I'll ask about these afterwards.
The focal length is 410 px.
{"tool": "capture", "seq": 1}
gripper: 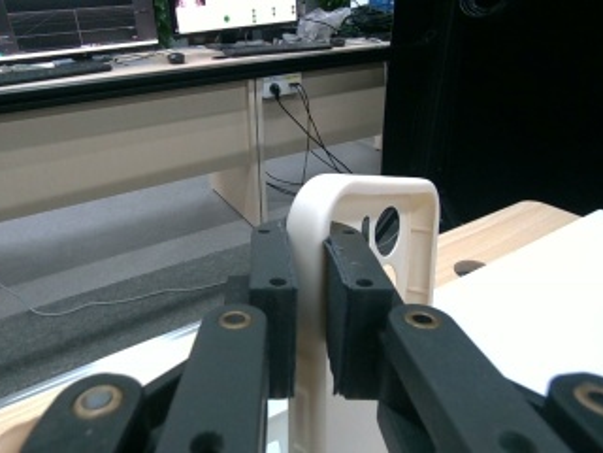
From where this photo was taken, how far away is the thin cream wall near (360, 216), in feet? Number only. 0.5
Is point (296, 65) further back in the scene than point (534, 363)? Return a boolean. True
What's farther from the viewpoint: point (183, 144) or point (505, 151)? point (183, 144)
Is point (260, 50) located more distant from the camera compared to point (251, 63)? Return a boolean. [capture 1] True
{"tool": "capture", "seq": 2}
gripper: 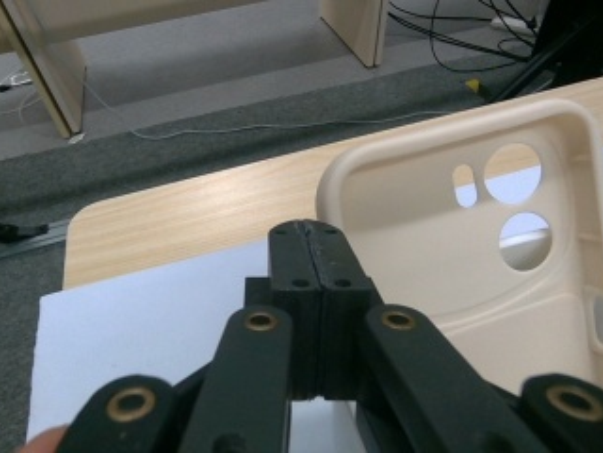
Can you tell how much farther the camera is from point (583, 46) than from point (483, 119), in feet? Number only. 3.7
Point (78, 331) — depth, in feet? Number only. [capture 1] 4.3
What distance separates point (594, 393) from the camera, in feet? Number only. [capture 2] 0.2
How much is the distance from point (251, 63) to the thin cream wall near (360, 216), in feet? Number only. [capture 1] 3.6
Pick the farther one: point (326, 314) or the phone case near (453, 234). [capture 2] phone case near (453, 234)
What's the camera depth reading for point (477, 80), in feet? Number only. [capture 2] 5.2
